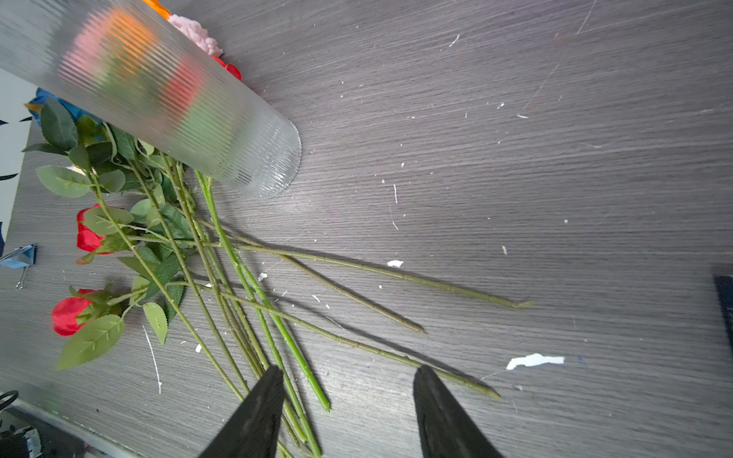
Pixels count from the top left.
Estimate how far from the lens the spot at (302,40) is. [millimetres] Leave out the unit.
289
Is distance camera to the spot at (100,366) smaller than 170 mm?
No
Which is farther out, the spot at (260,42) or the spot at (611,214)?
spot at (260,42)
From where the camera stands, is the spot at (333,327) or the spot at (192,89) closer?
spot at (192,89)
